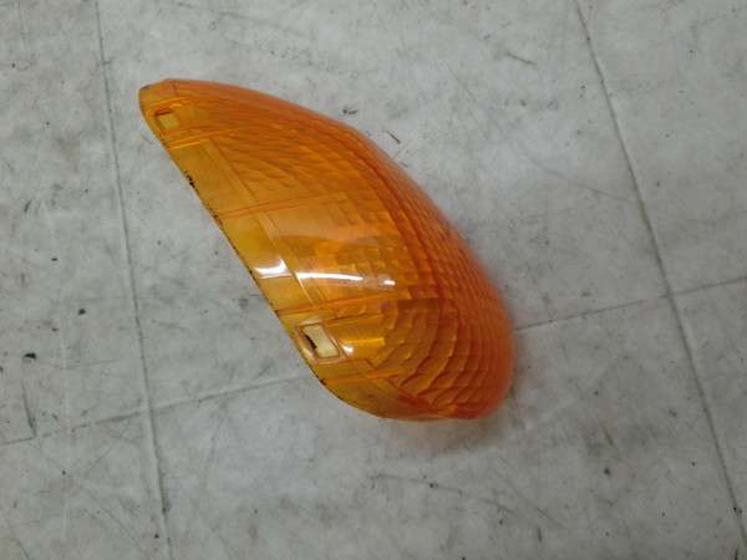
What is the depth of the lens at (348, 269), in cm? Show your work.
Endpoints: (237, 86), (461, 418)
Physical size ≈ 20.7 cm
Size in pixels = √((461 − 237)² + (418 − 86)²) = 400 px
Focal length ≈ 540 px
Depth = focal length × physical size ÷ size in pixels = 540 × 20.7 ÷ 400 = 27.9 cm
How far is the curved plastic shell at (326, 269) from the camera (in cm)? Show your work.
Endpoints: (242, 88), (465, 419)
Physical size ≈ 20.7 cm
Size in pixels = √((465 − 242)² + (419 − 88)²) = 399 px
Depth = focal length × physical size ÷ size in pixels = 540 × 20.7 ÷ 399 = 28.0 cm
